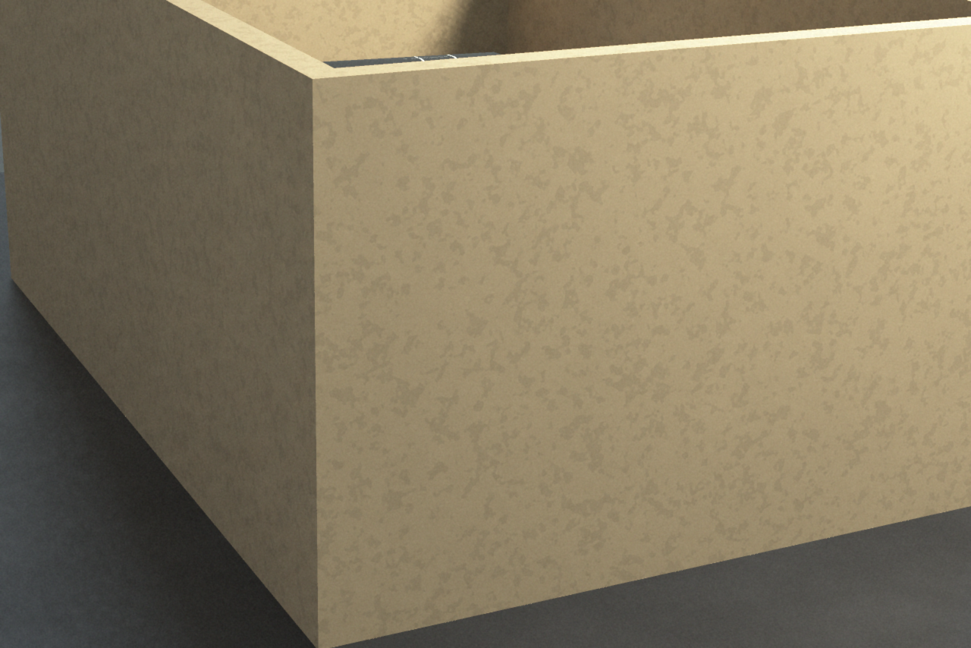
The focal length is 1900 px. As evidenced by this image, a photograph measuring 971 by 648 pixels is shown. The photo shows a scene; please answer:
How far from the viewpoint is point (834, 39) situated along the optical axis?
571 millimetres

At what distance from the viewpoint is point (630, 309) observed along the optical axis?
56.8 centimetres

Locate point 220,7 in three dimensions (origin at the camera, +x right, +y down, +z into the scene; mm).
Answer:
(-122, -145, 869)

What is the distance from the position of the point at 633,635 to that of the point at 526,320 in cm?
10.1

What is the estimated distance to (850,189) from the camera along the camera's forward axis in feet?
1.942

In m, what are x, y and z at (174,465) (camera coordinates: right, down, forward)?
(-0.110, 0.050, 0.669)

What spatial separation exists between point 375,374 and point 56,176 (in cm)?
28.4

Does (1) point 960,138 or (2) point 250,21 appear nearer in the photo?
(1) point 960,138

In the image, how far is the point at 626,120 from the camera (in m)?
0.547

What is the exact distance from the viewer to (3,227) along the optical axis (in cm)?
95.0

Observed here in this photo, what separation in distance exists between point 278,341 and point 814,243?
17.1cm

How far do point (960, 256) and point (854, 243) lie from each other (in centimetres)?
4.5

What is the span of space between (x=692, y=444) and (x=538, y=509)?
5.6 centimetres

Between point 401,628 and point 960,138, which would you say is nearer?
point 401,628

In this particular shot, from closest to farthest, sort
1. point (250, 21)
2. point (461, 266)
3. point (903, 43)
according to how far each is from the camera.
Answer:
point (461, 266) → point (903, 43) → point (250, 21)

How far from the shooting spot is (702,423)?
1.950ft

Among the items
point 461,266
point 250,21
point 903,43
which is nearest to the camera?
point 461,266

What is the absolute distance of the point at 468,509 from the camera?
1.852 feet

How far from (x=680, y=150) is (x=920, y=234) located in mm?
100

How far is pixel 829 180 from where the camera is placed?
0.587 meters

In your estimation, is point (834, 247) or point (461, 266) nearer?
point (461, 266)

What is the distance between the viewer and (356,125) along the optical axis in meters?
0.509

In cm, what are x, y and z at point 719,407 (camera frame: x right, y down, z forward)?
(7.4, 2.6, 59.6)
